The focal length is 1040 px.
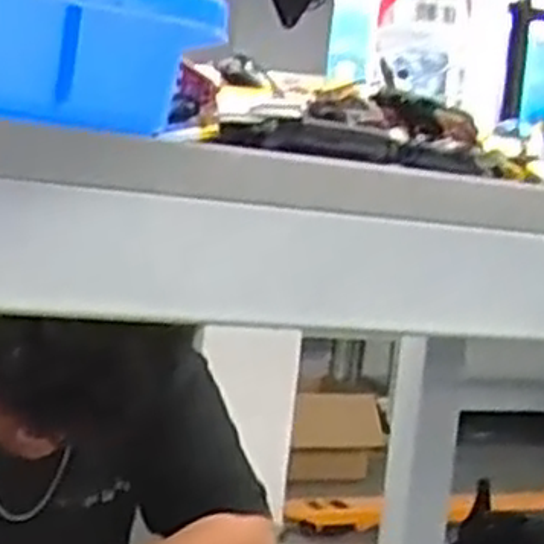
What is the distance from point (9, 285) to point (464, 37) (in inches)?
17.64

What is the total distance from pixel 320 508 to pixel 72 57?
105.78 inches

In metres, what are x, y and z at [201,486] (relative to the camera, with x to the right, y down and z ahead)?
(-0.072, 0.221, 1.062)

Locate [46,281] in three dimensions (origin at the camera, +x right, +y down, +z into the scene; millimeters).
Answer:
(-69, 3, 317)

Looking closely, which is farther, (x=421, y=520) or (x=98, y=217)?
(x=421, y=520)

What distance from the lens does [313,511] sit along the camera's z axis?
9.450 feet

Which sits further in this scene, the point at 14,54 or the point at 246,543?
the point at 246,543

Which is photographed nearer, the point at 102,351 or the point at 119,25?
the point at 119,25

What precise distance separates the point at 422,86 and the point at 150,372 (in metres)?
0.304

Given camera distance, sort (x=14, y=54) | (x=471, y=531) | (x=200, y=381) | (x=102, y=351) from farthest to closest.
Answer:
(x=200, y=381) > (x=471, y=531) > (x=102, y=351) > (x=14, y=54)

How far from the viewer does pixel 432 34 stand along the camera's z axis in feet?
2.200

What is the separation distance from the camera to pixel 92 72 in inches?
11.93

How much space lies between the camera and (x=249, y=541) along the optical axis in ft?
3.288

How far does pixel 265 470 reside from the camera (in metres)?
2.773

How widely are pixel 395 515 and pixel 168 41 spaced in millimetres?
605

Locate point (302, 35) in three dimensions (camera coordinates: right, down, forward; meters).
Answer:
(0.078, -0.608, 2.693)

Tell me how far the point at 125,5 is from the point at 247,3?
2539 millimetres

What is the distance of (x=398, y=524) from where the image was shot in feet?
2.752

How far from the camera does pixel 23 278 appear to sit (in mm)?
316

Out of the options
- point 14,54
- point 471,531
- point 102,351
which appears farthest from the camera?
point 471,531

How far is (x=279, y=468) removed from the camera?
2.820 metres

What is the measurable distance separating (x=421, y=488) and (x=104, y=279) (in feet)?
1.881

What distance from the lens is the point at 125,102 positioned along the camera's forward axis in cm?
31.4
